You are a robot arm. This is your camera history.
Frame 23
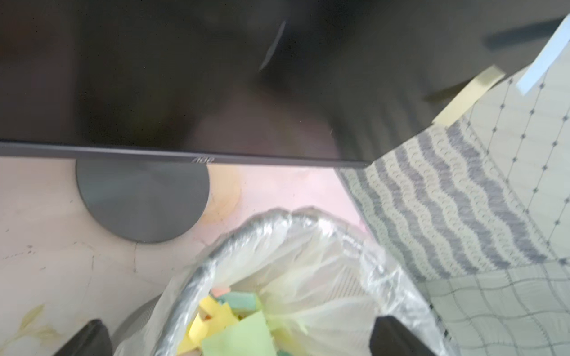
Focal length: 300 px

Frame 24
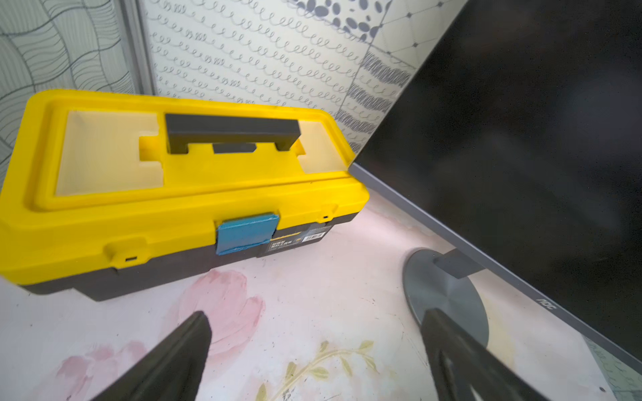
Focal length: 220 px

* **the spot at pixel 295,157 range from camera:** 28.3 centimetres
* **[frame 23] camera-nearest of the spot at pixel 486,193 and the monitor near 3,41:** the monitor near 3,41
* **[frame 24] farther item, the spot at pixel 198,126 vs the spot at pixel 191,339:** the spot at pixel 198,126
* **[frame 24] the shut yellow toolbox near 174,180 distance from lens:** 20.7 centimetres
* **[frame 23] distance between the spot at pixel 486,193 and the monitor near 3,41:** 73.2 centimetres
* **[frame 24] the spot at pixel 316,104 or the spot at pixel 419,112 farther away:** the spot at pixel 316,104
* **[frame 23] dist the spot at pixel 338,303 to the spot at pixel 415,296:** 6.0 centimetres
